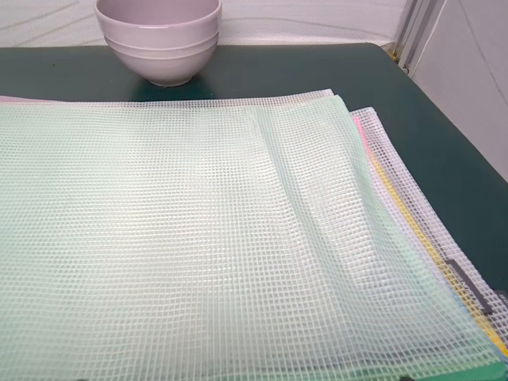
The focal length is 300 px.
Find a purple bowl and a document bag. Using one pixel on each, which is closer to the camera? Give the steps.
Purple bowl: at (156, 30), depth ≈ 25.3 cm
Document bag: at (124, 240), depth ≈ 19.7 cm
Comparison: 19.7 < 25.3
Closer: document bag
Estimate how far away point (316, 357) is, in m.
0.153
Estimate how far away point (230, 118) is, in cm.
29.2
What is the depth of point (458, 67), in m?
0.380
